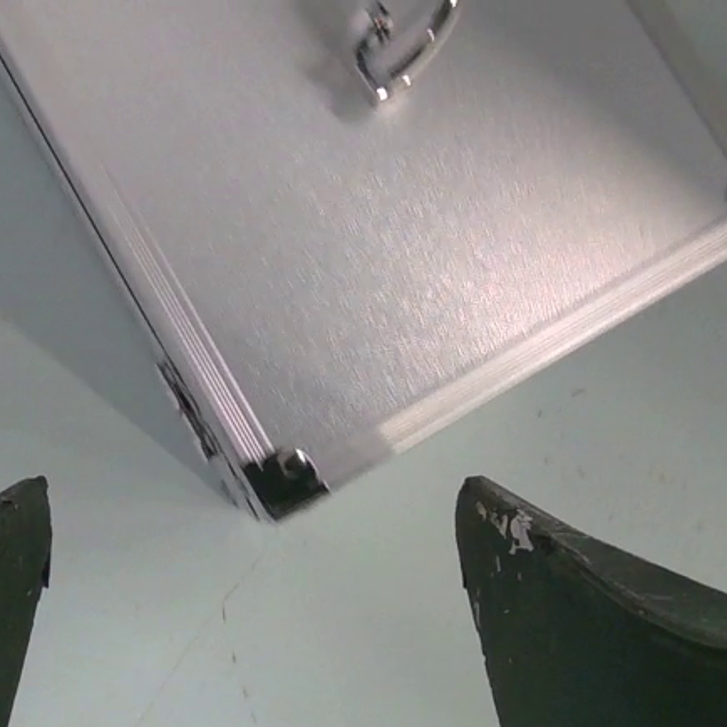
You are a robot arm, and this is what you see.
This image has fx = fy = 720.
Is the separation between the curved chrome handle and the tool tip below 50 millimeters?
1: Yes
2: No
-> 2
